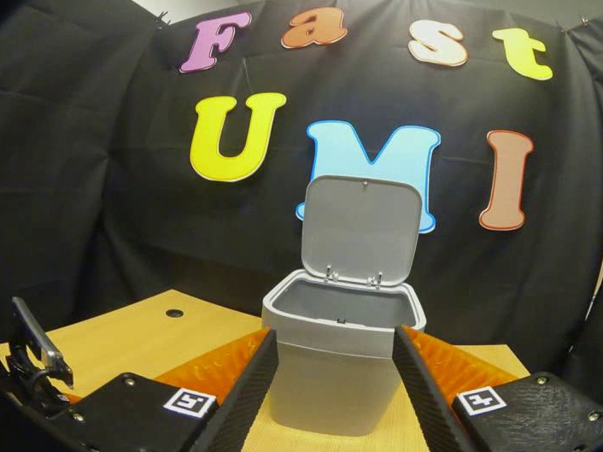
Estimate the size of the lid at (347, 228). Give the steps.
True span ≈ 18.2 cm
Opposite edges: (303, 223), (418, 236)
Apparent span = sqrt((418 - 303)^2 + (236 - 223)^2) = 116 px
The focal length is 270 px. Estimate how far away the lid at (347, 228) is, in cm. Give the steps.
Depth = focal length * true span / apparent span = 270 * 18.2 / 116 = 42.4 cm
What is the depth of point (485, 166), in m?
0.598
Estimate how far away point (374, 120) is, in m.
0.637
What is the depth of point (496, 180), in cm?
59.6
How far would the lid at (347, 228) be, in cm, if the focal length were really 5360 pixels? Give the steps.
Depth = focal length * true span / apparent span = 5360 * 18.2 / 116 = 841.0 cm
